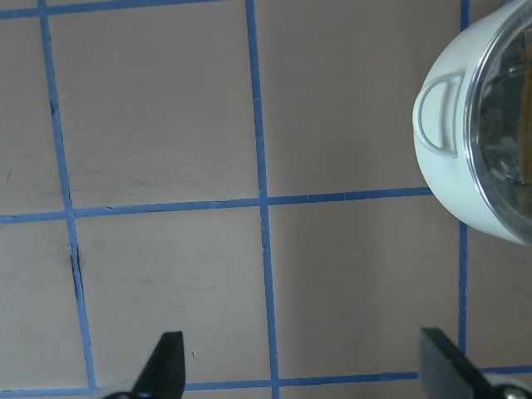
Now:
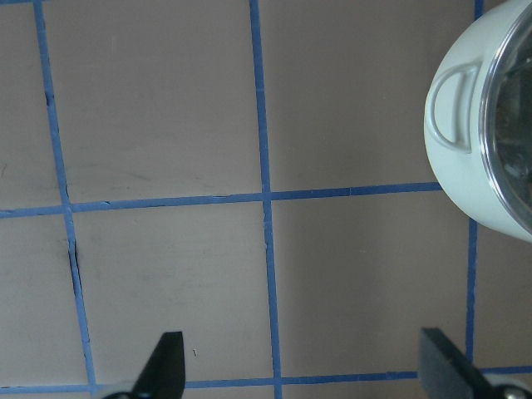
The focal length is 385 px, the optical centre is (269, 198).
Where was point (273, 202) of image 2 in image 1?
[269, 207]
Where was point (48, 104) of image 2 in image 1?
[53, 113]
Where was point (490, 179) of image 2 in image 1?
[475, 182]
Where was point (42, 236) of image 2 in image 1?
[45, 241]
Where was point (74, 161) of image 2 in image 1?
[77, 168]
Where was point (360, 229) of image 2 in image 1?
[354, 232]
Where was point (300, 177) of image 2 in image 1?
[296, 182]
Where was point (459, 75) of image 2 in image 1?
[444, 84]
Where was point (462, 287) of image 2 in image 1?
[454, 288]
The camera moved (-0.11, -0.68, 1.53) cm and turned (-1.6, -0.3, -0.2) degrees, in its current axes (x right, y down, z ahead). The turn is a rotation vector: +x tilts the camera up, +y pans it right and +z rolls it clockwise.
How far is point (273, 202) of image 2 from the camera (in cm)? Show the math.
Match in image 1: (269, 207)
Lens distortion: small
Corrected for the turn = (269, 207) rotated by (1.6, 0.3, 0.2) degrees = (271, 196)
Disparity in y = 196 - 202 = -6 px, too small to triangulate
Depth ≈ 45.1 cm
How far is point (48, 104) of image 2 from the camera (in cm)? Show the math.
Match in image 1: (53, 113)
Lens distortion: small
Corrected for the turn = (53, 113) rotated by (1.6, 0.3, 0.2) degrees = (55, 101)
Disparity in x = 55 - 48 = 7 px, too small to triangulate
Depth ≈ 44.1 cm
